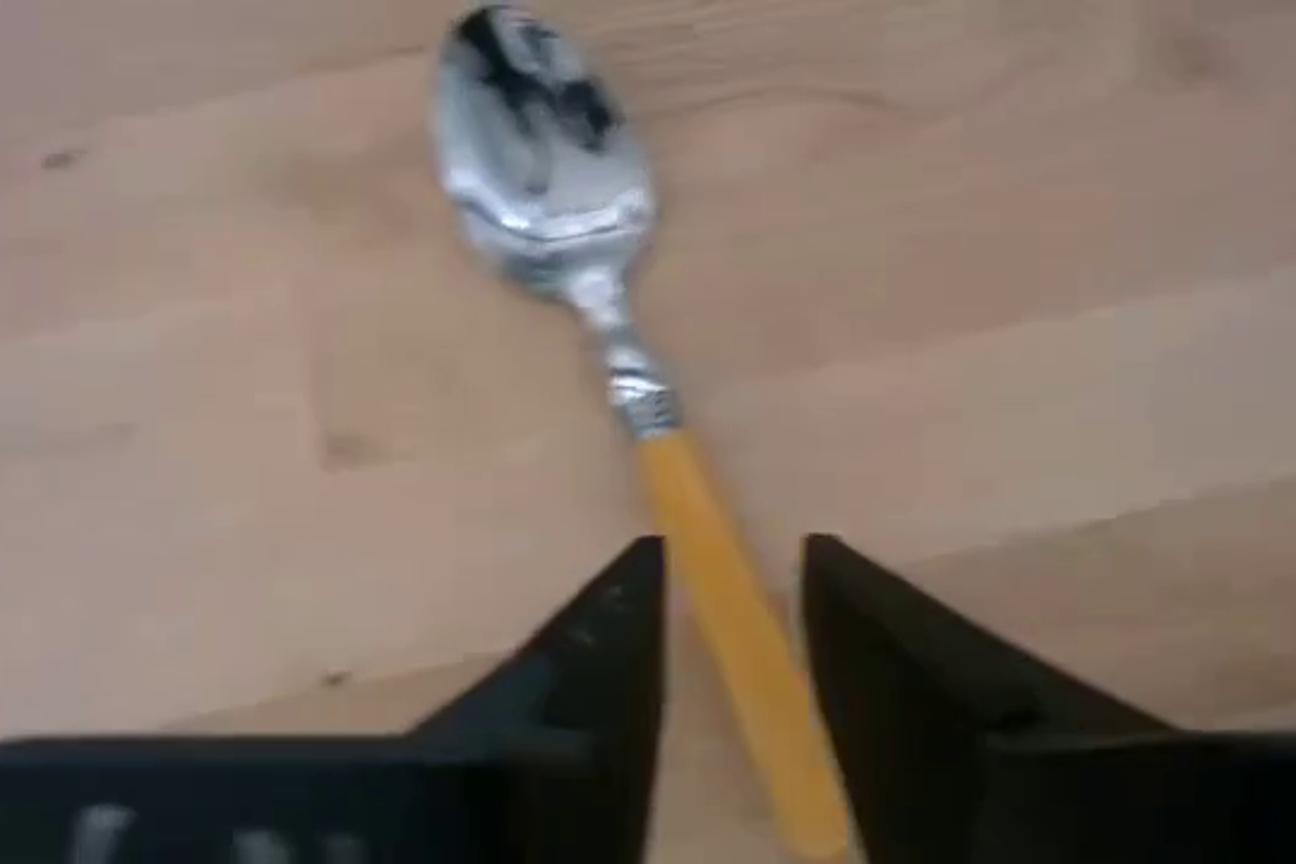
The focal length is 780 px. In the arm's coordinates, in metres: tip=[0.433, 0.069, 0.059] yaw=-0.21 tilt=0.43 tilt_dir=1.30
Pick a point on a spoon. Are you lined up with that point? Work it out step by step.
Spoon: at (606, 313)
Going straight down, the gripper lands at: (706, 554)
Error right in the picture ≈ -0.021 m
Error up in the picture ≈ 0.051 m
Picture right, in the arm's axes = (cos(yaw), sin(yaw)) = (cos(-0.21), sin(-0.21)) = (0.978, -0.208)
Picture up, in the arm's axes = (-sin(yaw), cos(yaw)) = (0.208, 0.978)
Move = error right * picture right + error up * picture up = -0.021 * (0.978, -0.208) + 0.051 * (0.208, 0.978) = (-0.010, 0.054) m
New position = tip + move = (0.433, 0.069) + (-0.010, 0.054) = (0.423, 0.123) m
Length of the move = sqrt((-0.010)^2 + 0.054^2) = 0.055 m
Lined up (within 0.02 m)? 0.055 >= 0.02, so no
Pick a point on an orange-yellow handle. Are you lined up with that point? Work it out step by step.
Orange-yellow handle: at (726, 637)
Going straight down, the gripper lands at: (706, 554)
Error right in the picture ≈ 0.004 m
Error up in the picture ≈ -0.017 m
Picture right, in the arm's axes = (cos(yaw), sin(yaw)) = (cos(-0.21), sin(-0.21)) = (0.978, -0.208)
Picture up, in the arm's axes = (-sin(yaw), cos(yaw)) = (0.208, 0.978)
Move = error right * picture right + error up * picture up = 0.004 * (0.978, -0.208) + (-0.017) * (0.208, 0.978) = (0.000, -0.017) m
New position = tip + move = (0.433, 0.069) + (0.000, -0.017) = (0.433, 0.052) m
Length of the move = sqrt(0.000^2 + (-0.017)^2) = 0.017 m
Lined up (within 0.02 m)? 0.017 < 0.02, so yes
